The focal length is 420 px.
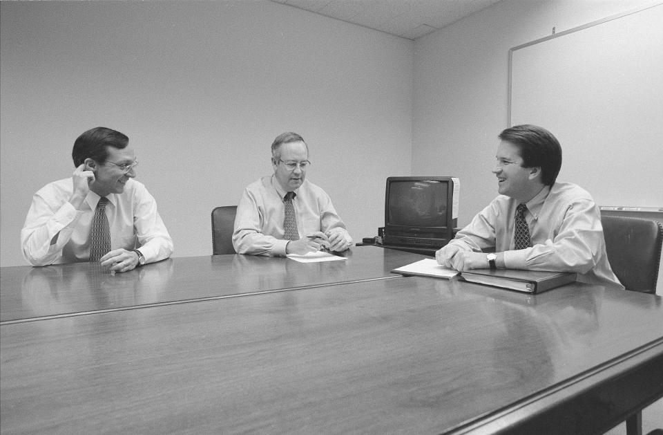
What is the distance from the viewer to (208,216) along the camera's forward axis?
12.4ft

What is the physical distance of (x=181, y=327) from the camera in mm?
937

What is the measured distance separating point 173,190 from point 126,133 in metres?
0.57

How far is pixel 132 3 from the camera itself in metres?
3.35

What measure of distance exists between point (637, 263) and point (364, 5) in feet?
11.1

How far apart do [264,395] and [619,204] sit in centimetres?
332

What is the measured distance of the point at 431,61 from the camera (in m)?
4.65

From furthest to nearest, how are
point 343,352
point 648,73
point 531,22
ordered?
1. point 531,22
2. point 648,73
3. point 343,352

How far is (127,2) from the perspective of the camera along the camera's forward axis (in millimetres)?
3330

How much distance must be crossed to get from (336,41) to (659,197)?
309 cm

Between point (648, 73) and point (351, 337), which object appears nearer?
point (351, 337)

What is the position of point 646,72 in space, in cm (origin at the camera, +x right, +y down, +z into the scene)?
(217, -99, 292)

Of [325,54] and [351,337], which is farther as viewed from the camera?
[325,54]

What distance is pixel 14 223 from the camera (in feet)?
10.0

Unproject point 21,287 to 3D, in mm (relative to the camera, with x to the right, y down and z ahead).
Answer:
(-971, 218, 1323)

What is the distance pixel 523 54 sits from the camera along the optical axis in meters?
3.70

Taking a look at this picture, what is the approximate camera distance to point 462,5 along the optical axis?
13.1 feet

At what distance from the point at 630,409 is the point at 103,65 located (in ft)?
12.2

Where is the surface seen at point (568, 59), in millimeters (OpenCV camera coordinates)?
(1886, -1258, 3365)

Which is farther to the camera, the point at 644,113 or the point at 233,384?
the point at 644,113

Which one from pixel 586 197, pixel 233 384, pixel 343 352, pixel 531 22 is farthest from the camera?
pixel 531 22

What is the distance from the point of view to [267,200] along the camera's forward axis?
2531mm

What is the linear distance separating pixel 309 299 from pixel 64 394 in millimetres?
669
